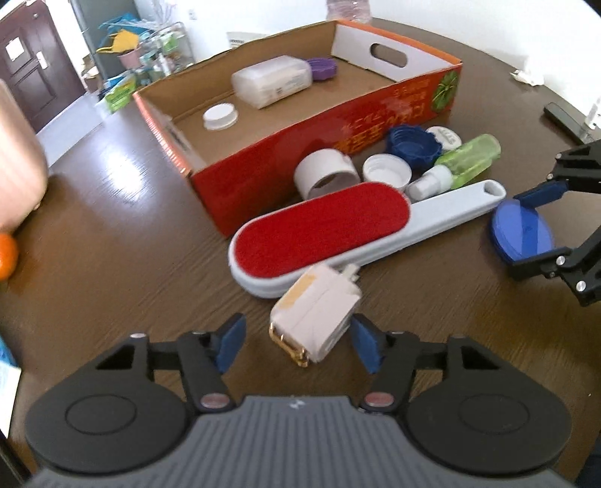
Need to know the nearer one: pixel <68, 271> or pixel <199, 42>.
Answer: pixel <68, 271>
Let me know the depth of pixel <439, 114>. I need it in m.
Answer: ~0.284 m
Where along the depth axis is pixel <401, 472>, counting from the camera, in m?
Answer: ~0.037 m
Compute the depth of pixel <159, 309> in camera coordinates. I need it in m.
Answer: ~0.191 m
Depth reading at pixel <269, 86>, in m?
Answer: ~0.286 m
